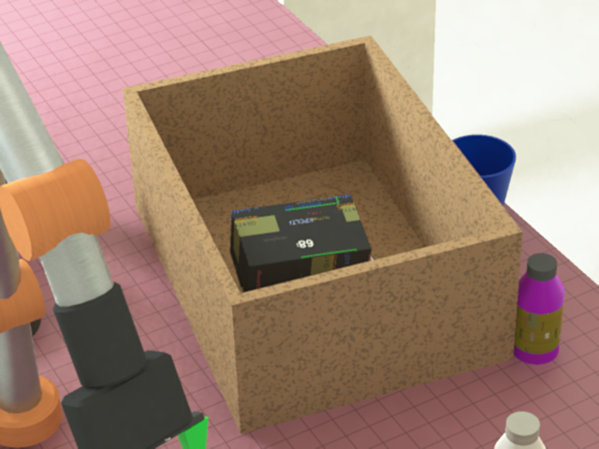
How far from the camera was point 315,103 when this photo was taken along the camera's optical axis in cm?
187.6

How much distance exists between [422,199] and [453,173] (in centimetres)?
11.7

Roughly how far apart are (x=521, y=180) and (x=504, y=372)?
1606 millimetres

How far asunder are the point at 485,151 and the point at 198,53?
49.2 centimetres

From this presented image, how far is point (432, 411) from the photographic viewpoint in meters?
1.611

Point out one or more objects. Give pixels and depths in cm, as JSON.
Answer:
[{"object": "bottle", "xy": [539, 311], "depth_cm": 161.6}]

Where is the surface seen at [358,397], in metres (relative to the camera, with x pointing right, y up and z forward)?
(0.060, -0.176, 1.621)

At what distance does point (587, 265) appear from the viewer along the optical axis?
3004 mm

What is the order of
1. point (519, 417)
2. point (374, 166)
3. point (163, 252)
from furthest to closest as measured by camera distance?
point (374, 166) > point (163, 252) > point (519, 417)

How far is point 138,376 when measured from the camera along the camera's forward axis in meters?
1.226

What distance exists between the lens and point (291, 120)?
187.9 cm

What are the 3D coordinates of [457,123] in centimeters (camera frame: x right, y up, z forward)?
(33.5, 21.6, 338.9)

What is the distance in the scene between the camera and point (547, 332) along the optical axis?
5.363ft

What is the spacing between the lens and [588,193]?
318.1 cm

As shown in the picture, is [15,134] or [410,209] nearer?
[15,134]

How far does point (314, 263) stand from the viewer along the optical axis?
1606 millimetres

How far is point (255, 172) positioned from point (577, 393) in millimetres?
496

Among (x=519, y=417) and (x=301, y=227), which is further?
(x=301, y=227)
